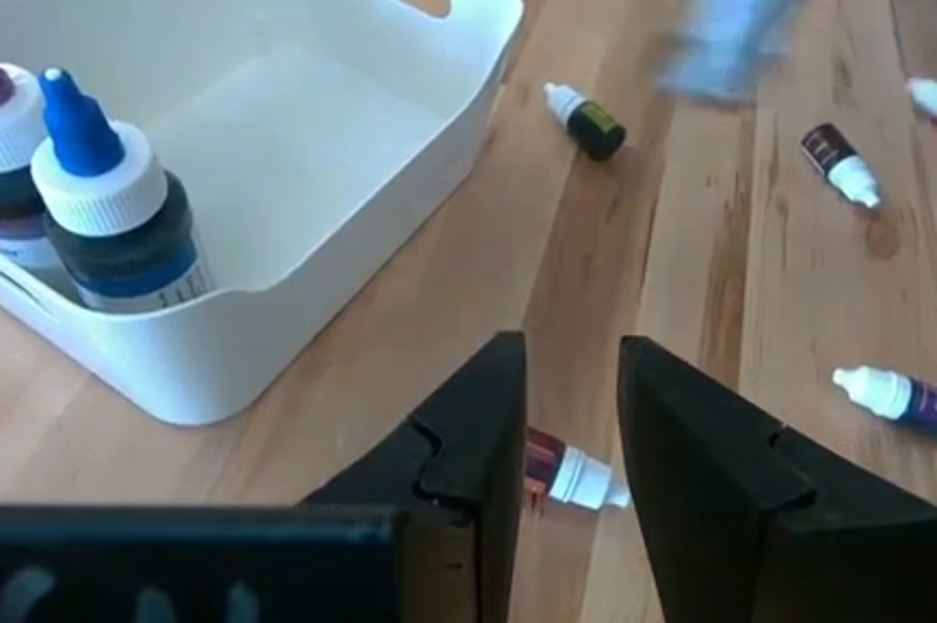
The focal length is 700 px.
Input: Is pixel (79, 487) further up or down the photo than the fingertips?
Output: down
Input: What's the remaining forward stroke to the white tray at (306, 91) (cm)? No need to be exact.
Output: 24 cm
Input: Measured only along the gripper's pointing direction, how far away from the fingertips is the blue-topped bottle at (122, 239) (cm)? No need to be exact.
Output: 7 cm
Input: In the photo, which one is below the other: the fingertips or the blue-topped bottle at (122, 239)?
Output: the fingertips
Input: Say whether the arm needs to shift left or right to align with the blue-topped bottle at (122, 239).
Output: left
